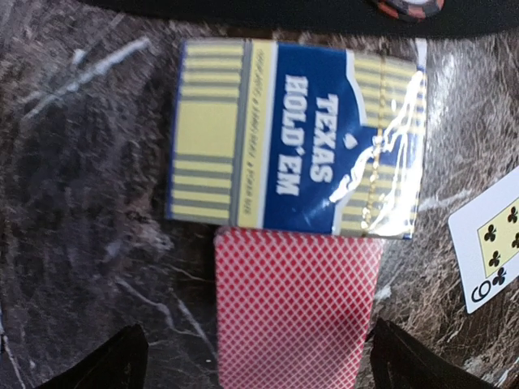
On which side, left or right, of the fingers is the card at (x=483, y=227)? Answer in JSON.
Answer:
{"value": "right"}
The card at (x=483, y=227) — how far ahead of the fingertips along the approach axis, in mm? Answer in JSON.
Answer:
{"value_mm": 27}
